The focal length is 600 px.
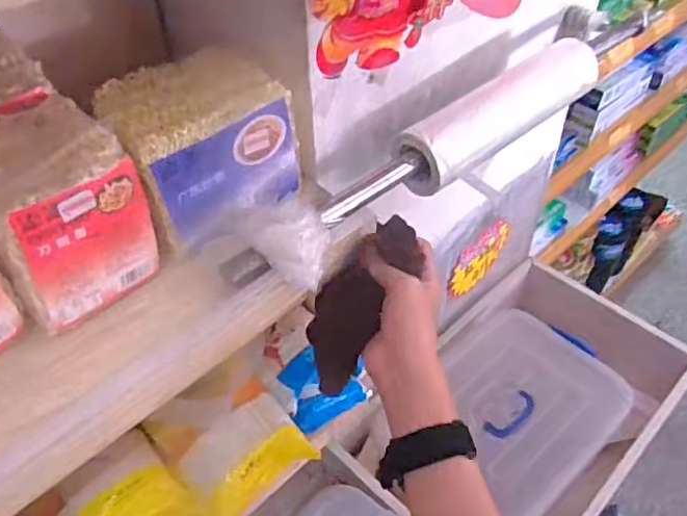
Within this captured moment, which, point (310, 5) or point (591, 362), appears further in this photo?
point (591, 362)

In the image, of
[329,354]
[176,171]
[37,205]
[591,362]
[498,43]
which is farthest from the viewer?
[591,362]

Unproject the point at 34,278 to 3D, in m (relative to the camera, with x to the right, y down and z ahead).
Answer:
(-0.199, 0.013, 0.387)

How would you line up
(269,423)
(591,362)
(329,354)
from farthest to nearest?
(591,362) > (269,423) > (329,354)

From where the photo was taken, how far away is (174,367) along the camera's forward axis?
42.5cm

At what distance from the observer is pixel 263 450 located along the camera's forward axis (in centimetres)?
55.8

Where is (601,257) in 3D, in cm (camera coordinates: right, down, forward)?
(74.4, -0.1, 172.2)

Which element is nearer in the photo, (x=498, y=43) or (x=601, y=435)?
(x=498, y=43)

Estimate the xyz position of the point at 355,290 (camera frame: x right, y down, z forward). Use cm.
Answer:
(1.1, 2.8, 51.3)

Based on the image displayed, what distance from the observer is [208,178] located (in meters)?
0.45

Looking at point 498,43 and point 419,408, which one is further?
point 498,43

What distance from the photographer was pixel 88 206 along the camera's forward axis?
385mm

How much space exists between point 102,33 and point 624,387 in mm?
854

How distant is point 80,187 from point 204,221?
105 mm

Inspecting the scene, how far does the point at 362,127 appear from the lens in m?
0.58

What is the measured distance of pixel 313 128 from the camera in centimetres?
52.5

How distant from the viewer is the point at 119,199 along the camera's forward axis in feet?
1.32

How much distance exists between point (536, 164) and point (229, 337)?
2.210 feet

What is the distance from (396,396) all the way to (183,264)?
0.20 metres

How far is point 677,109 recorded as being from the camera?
1.64 metres

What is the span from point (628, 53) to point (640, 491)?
1.15 m

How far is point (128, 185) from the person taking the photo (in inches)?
15.98

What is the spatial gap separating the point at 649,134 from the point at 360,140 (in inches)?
48.52
